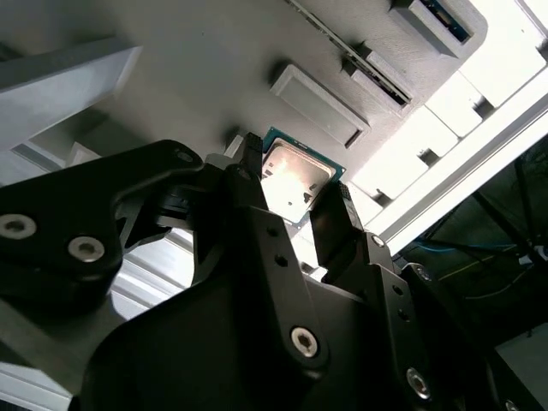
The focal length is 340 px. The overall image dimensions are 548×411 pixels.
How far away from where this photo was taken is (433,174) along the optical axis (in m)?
0.221

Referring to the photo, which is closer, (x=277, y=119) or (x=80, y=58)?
(x=80, y=58)

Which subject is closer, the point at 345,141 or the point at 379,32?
the point at 379,32

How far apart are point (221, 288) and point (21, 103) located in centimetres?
9.1

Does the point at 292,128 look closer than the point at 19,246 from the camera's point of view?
No

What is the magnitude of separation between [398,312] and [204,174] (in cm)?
7.2

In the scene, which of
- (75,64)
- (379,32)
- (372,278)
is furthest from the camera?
(379,32)

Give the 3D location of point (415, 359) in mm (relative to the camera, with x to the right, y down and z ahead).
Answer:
(31, 34, 73)

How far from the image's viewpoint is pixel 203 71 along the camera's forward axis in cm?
18.4

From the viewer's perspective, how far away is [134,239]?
10.0 centimetres

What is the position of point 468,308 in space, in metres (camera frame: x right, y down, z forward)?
(0.837, 0.449, 1.435)

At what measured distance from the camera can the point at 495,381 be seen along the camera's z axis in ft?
0.264

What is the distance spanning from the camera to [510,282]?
1.358m

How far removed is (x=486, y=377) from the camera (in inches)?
3.17

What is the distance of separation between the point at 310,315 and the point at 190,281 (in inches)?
8.95

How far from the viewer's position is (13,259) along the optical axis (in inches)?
2.26

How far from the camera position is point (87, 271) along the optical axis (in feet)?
0.201

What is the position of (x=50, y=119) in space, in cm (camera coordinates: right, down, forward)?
(-8.6, -3.3, 12.9)

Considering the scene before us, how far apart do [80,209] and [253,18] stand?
139mm

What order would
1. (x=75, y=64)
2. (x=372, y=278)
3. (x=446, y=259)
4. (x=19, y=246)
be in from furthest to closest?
(x=446, y=259) > (x=75, y=64) > (x=372, y=278) > (x=19, y=246)

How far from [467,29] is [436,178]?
0.100 m

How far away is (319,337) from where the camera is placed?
66 mm

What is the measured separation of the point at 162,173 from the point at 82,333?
48 millimetres
